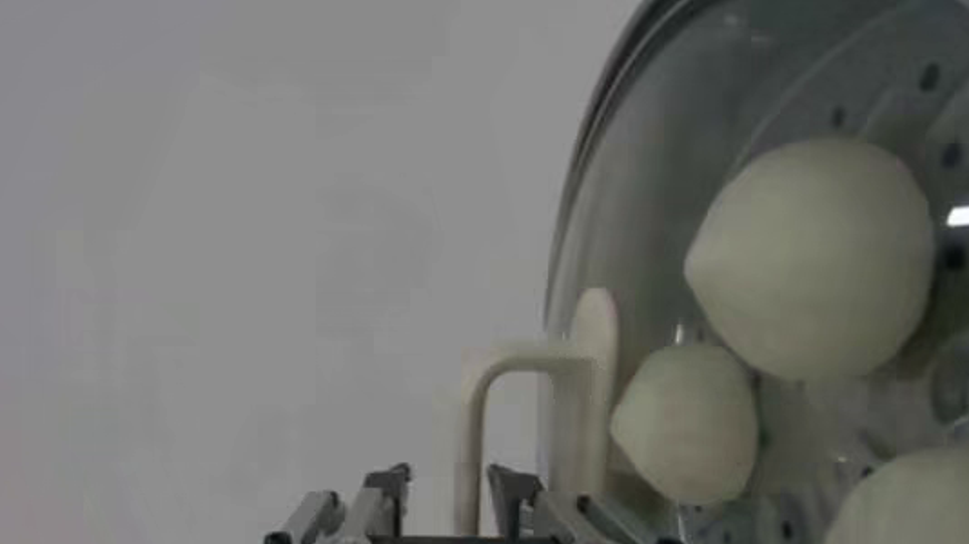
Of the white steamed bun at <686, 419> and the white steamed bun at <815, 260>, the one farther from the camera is the white steamed bun at <686, 419>.
